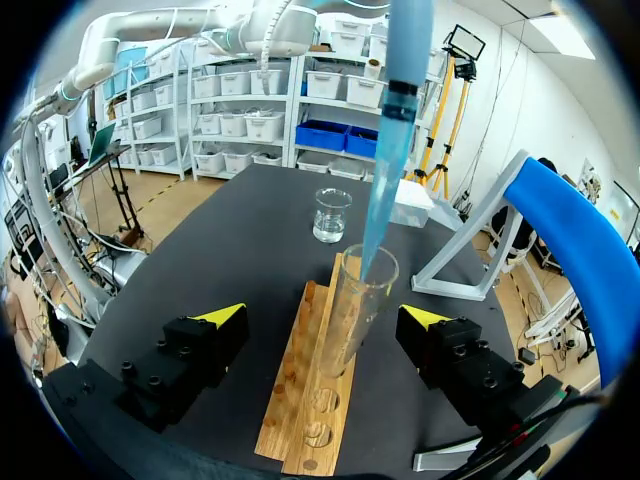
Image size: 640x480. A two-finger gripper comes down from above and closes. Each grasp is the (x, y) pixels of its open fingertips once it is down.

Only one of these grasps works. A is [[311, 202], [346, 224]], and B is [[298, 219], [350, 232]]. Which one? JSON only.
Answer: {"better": "A", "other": "slips"}

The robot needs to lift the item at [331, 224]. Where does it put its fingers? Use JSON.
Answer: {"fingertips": [[308, 207], [354, 215]]}

